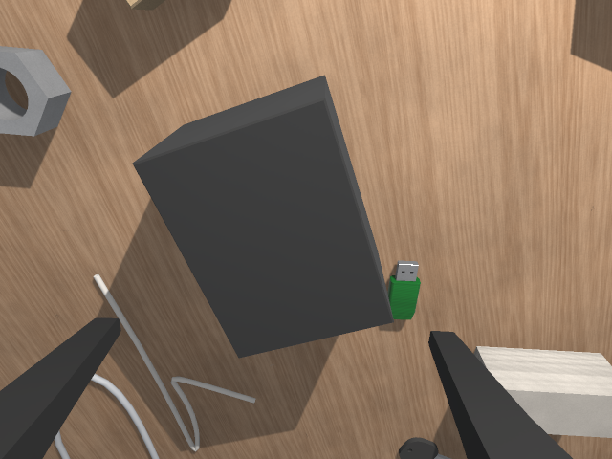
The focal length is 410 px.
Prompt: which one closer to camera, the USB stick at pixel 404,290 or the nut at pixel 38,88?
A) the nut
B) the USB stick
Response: A)

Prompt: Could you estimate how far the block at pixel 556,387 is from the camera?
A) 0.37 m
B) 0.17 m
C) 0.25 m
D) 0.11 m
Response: C)

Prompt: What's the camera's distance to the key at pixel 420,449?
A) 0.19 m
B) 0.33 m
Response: B)

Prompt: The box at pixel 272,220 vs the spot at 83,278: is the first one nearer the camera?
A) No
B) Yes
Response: B)

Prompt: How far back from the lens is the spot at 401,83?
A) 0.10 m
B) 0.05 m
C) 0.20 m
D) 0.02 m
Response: C)

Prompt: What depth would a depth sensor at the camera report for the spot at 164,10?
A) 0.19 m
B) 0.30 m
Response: A)

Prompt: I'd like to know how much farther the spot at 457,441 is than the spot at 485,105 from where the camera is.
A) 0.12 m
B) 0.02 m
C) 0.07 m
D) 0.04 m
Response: A)

